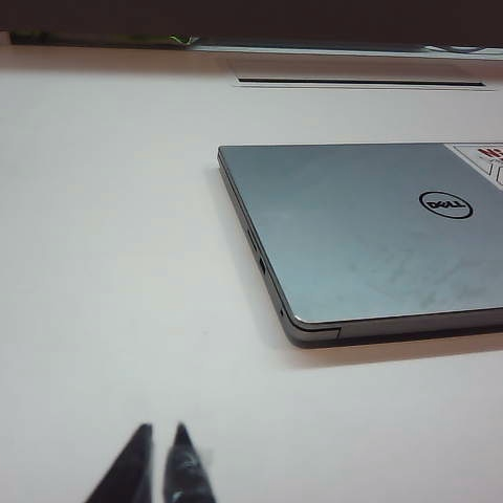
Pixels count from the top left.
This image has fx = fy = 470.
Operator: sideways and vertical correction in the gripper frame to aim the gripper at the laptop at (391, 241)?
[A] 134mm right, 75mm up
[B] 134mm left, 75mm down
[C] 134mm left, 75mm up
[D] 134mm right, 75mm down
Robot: D
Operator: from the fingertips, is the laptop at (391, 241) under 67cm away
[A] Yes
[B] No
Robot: A
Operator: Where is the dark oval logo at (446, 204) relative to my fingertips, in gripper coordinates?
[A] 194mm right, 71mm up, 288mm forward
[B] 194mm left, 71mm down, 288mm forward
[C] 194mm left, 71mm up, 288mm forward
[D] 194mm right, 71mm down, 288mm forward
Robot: D
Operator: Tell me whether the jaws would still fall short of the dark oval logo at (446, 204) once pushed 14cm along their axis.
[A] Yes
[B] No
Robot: A
